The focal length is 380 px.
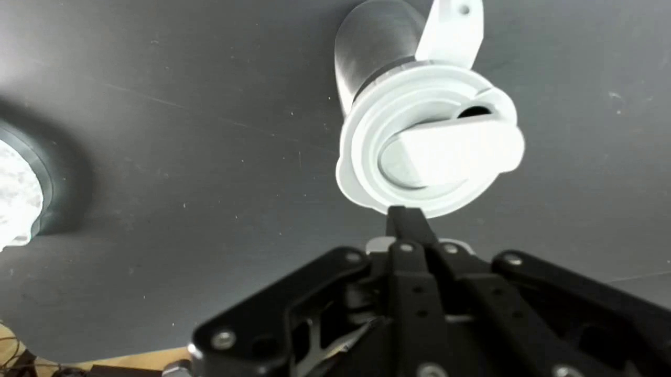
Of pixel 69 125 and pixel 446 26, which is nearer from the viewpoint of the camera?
pixel 446 26

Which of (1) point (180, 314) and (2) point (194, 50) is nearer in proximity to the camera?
(2) point (194, 50)

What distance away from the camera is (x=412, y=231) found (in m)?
0.143

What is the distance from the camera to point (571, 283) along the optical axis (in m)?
0.109

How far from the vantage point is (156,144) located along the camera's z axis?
0.451 meters

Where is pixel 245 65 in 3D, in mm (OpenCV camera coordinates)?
(-98, -133, 409)

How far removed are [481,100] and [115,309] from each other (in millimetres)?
609

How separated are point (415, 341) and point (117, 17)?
43.5 centimetres

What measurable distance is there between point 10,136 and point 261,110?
28.7cm

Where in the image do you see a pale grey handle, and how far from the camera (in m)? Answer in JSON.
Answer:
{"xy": [455, 32], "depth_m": 0.182}

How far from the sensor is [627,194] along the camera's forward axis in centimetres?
50.1

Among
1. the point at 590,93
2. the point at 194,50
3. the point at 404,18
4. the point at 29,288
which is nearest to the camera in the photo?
the point at 404,18

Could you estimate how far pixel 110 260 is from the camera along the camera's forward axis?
53.7cm

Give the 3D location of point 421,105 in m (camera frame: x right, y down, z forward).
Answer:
(0.043, -0.044, 0.197)

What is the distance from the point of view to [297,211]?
0.503 m

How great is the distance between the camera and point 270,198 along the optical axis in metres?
0.492

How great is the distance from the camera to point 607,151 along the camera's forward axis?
469mm

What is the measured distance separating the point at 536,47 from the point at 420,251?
0.375m
